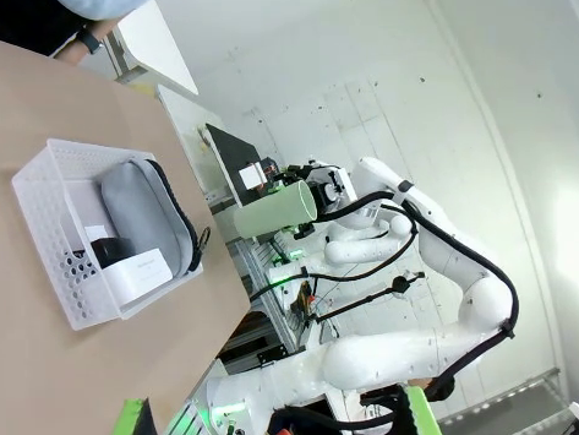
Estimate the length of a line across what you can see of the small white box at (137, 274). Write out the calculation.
True size ≈ 4.7 cm
Edge pixels: (129, 257), (146, 292)
Size in the image = √((146 - 129)² + (292 - 257)²) = 39 px
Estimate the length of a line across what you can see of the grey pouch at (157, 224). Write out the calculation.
True size ≈ 19.5 cm
Edge pixels: (113, 167), (192, 269)
Size in the image = √((192 - 113)² + (269 - 167)²) = 129 px
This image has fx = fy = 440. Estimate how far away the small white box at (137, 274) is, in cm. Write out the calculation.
Distance from the camera = focal length × true size / size in the image = 440 × 4.7 / 39 = 53.0 cm
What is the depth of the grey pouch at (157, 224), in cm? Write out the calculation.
Distance from the camera = focal length × true size / size in the image = 440 × 19.5 / 129 = 66.5 cm
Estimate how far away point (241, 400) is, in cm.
96.4
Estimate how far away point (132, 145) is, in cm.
83.6
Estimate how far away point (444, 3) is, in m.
2.773
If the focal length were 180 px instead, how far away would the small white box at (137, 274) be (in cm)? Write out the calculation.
Distance from the camera = focal length × true size / size in the image = 180 × 4.7 / 39 = 21.7 cm
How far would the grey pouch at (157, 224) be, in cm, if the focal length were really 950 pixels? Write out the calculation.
Distance from the camera = focal length × true size / size in the image = 950 × 19.5 / 129 = 143.6 cm
